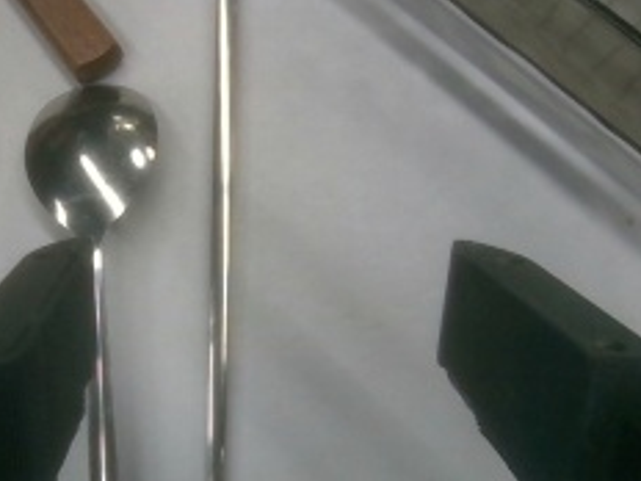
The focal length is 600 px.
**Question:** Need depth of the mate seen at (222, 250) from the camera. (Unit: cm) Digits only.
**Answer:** 16.5

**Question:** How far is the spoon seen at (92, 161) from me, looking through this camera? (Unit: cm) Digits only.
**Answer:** 15.4

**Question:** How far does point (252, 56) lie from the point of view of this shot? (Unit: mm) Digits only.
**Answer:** 180

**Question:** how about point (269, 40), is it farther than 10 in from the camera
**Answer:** No

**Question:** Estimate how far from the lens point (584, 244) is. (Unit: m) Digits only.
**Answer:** 0.180

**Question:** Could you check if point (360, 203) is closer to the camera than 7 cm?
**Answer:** No

